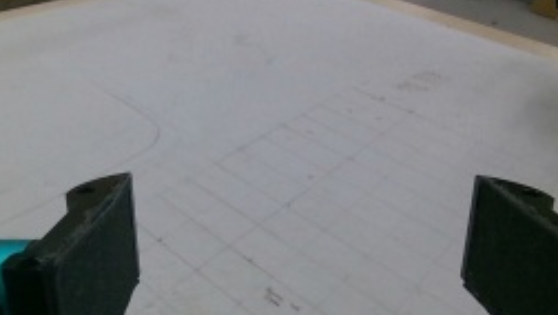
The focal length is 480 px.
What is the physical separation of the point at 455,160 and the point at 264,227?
5.16 inches

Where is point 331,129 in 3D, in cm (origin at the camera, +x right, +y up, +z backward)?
(3.2, 1.7, -30.4)

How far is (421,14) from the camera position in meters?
0.57

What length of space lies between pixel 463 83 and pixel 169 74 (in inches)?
8.80

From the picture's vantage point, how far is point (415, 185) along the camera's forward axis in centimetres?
26.4

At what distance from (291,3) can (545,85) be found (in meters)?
0.25

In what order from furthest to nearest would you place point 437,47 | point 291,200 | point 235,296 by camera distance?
point 437,47
point 291,200
point 235,296

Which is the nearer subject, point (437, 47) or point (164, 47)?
point (164, 47)

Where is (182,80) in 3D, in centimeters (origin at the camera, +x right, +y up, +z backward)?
(-6.8, 5.3, -33.8)

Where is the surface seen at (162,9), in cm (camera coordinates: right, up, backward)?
(-10.9, 13.7, -45.0)

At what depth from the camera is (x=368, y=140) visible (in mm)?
297

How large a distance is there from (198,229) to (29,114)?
0.14m

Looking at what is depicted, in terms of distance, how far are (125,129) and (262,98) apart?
95mm

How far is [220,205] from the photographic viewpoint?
0.23 m

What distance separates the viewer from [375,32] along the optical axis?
457 mm

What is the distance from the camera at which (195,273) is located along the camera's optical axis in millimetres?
196

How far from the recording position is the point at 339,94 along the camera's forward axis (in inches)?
13.59

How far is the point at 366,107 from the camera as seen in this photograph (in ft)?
1.09

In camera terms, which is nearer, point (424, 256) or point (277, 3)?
point (424, 256)

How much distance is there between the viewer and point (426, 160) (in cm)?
28.5

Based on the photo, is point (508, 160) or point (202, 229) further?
point (508, 160)

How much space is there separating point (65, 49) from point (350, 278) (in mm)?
279

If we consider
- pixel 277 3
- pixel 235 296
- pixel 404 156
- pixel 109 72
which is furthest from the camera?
pixel 277 3
